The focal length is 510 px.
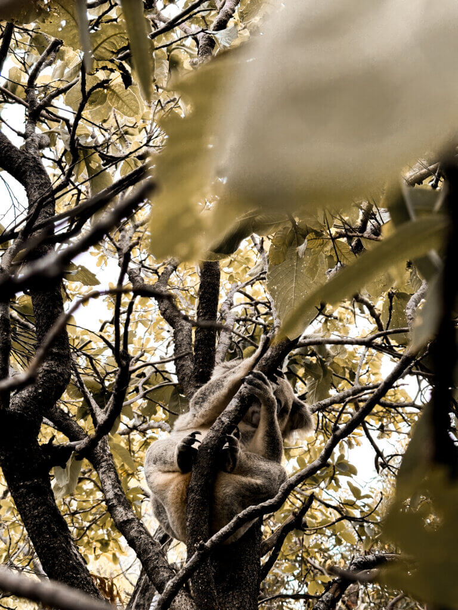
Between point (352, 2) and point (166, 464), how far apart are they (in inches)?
134

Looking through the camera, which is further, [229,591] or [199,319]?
[199,319]

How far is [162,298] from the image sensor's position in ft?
1.78

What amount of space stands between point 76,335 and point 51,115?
7.20ft

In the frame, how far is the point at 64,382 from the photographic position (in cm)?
261

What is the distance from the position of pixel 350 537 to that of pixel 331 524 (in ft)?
4.91

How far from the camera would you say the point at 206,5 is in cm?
429

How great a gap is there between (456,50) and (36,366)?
48 cm

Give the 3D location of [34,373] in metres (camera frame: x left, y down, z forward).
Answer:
(0.21, 0.08, 0.56)

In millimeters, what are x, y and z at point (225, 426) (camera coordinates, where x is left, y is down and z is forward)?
(17, 612, 2574)

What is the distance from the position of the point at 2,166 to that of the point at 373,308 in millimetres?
2659

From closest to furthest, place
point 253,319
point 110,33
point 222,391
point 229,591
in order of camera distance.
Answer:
point 110,33, point 229,591, point 222,391, point 253,319

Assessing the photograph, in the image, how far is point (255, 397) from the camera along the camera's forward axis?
3.15 meters

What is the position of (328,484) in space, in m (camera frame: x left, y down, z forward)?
(-0.84, 1.50, 4.27)

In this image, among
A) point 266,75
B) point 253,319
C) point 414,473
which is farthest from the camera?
point 253,319

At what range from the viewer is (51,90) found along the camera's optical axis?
4457 millimetres

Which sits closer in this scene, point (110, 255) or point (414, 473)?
point (414, 473)

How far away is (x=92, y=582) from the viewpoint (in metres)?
2.33

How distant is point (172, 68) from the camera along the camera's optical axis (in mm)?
3111

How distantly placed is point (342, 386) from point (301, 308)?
22.3ft

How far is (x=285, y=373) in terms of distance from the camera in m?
4.57

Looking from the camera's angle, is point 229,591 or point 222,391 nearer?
point 229,591

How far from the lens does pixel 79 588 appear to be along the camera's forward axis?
2.22 m
